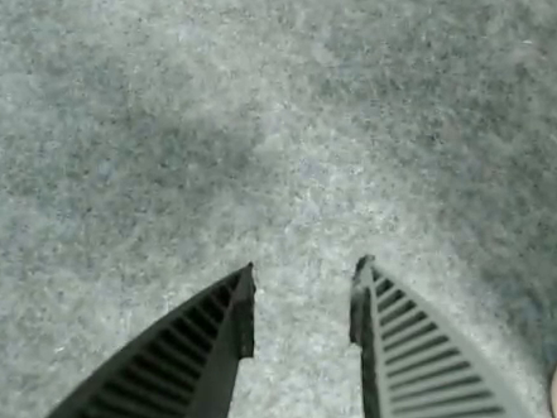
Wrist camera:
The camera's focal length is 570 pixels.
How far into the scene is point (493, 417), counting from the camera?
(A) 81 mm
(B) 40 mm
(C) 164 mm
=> (A) 81 mm
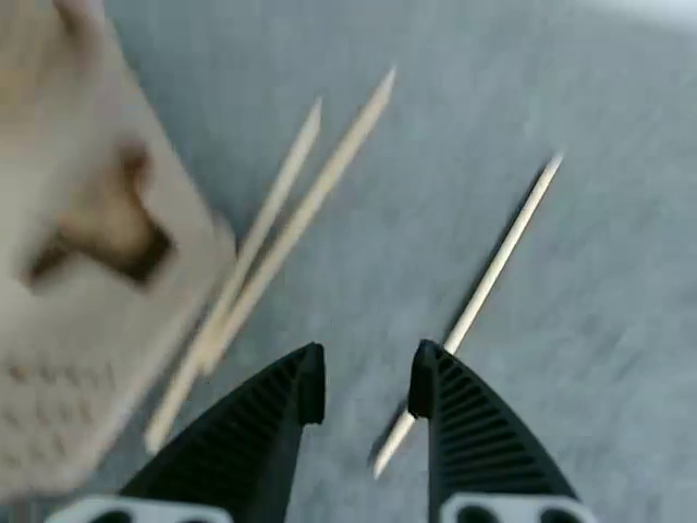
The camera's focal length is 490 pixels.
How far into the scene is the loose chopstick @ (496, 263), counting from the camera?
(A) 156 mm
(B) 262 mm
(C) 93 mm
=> (B) 262 mm
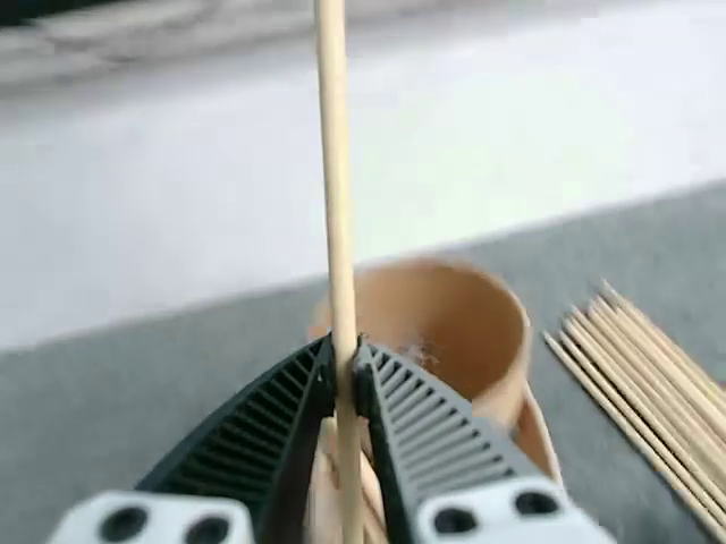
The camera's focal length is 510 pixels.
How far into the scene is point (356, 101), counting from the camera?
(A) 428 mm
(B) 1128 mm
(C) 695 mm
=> (A) 428 mm
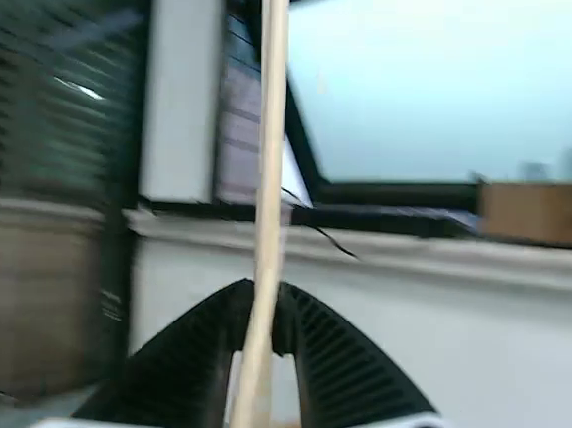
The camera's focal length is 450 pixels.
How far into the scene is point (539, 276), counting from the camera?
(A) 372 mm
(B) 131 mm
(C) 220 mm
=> (A) 372 mm
